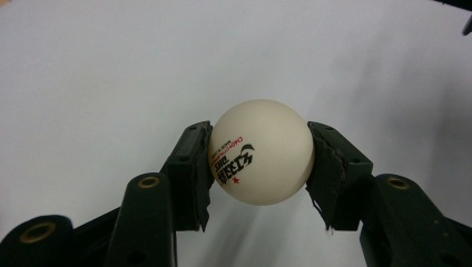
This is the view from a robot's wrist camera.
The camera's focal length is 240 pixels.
Query: the depth at the white ball?
a) 6.5 centimeters b) 26.2 centimeters c) 52.5 centimeters d) 13.1 centimeters
Result: a
Query: Check whether the width of the white ball is under 5.5 centimeters.
a) No b) Yes
Result: b
